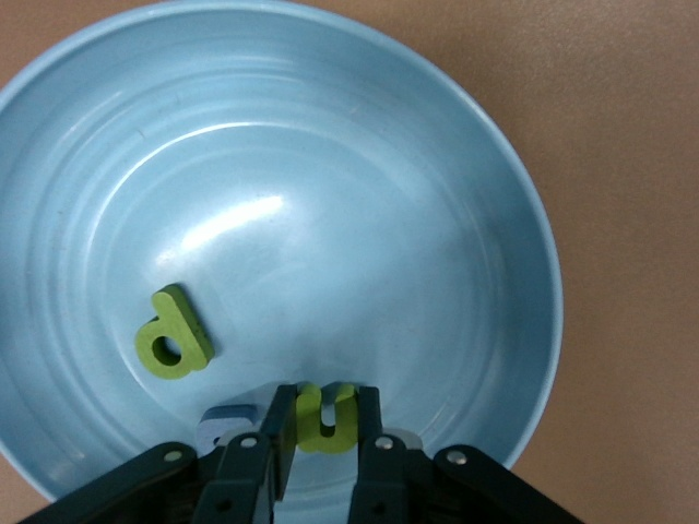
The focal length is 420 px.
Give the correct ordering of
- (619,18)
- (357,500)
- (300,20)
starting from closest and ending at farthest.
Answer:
(357,500) → (300,20) → (619,18)

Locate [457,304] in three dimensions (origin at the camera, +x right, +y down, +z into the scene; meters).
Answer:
(0.037, 0.013, 0.152)

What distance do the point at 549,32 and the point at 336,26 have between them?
0.072 m

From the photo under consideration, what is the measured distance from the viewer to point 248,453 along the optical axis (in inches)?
4.42

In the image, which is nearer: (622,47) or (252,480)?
(252,480)

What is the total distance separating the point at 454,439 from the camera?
15.9 centimetres

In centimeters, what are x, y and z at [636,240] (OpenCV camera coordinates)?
(10.2, -0.9, 15.2)

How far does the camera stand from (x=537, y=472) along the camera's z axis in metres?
0.179

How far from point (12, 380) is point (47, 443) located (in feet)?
0.089

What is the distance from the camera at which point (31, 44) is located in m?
0.139

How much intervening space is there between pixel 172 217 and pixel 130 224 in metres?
0.015

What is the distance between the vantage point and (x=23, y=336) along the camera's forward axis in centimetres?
15.2

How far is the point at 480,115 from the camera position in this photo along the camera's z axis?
116 millimetres

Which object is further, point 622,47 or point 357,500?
point 622,47

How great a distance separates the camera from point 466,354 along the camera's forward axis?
15.5 centimetres

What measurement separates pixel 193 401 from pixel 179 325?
0.116ft

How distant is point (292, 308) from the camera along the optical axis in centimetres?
15.6

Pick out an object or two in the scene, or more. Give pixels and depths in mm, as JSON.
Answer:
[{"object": "blue letter", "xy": [224, 420], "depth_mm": 162}]
